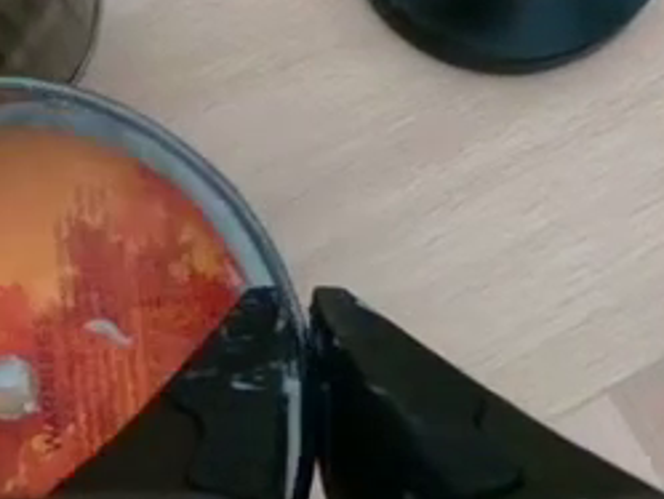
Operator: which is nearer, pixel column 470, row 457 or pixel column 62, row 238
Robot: pixel column 470, row 457
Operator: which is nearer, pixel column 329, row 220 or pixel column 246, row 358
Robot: pixel column 246, row 358
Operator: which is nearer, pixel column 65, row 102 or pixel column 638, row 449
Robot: pixel column 65, row 102
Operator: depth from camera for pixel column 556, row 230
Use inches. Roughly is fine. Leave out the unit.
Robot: 7
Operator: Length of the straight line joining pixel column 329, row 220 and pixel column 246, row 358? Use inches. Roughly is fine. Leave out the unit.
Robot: 4
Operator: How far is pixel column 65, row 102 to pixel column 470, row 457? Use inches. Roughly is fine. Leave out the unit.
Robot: 3
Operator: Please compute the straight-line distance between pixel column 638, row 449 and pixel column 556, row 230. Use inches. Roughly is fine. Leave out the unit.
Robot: 7
